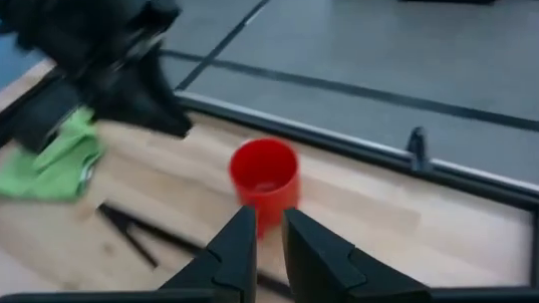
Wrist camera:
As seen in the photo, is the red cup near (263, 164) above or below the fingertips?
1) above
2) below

1) above

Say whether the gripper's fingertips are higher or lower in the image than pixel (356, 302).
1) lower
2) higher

2) higher

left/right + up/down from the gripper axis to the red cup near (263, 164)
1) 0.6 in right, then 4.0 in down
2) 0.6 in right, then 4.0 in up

1) 0.6 in right, then 4.0 in down

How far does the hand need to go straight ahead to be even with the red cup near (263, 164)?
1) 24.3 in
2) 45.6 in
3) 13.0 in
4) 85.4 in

3) 13.0 in

